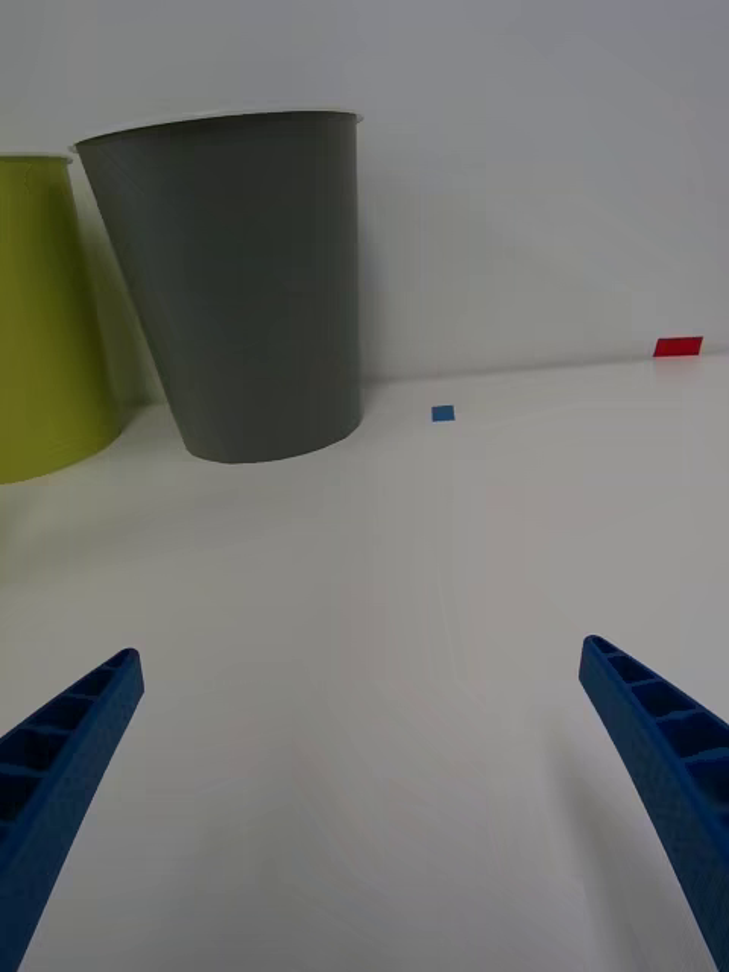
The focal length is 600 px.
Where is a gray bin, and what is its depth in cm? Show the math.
Position in the image: (251, 290)
Opposite edges: (214, 117), (246, 462)
Span in pixels = √((246 - 214)² + (462 - 117)²) = 346 px
Actual span ≈ 22.8 cm
Depth = focal length × actual span / span in pixels = 600 × 22.8 / 346 = 39.5 cm
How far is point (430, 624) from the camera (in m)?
0.273
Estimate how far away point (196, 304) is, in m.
0.401
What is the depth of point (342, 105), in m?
0.497
